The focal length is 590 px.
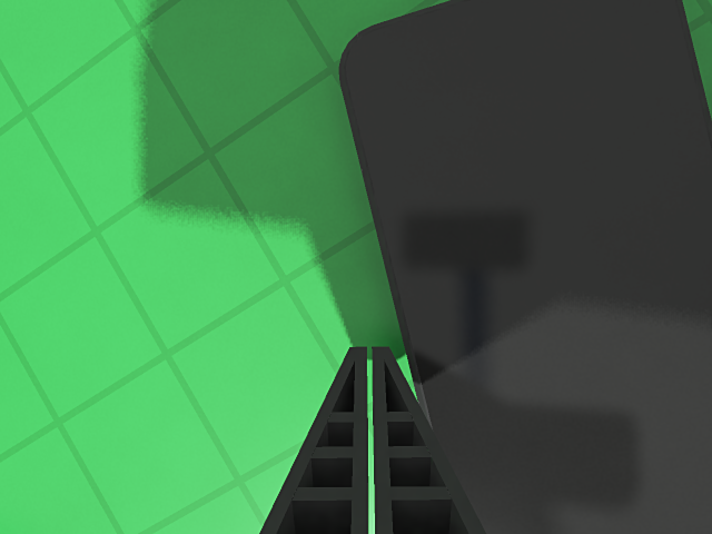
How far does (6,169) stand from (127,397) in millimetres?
68

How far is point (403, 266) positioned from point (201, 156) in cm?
5.8

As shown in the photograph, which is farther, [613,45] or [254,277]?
[254,277]

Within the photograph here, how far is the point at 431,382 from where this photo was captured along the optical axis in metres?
0.129

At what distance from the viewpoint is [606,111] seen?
120mm

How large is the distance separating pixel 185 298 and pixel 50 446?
2.20 inches

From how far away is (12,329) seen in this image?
15.6 cm

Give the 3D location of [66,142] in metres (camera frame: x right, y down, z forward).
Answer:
(-0.075, -0.032, 0.151)

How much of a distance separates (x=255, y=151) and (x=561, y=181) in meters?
0.071

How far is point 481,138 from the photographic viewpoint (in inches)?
4.91

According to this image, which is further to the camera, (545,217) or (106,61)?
(106,61)

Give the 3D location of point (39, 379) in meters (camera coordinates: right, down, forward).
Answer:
(-0.084, 0.030, 0.155)

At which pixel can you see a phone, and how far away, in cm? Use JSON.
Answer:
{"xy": [549, 251], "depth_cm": 12.3}

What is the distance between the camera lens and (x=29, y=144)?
15.3 cm

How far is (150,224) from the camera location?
0.485 feet

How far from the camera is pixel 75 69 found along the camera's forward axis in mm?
150

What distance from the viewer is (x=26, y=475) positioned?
157 millimetres

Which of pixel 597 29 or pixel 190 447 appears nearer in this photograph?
pixel 597 29
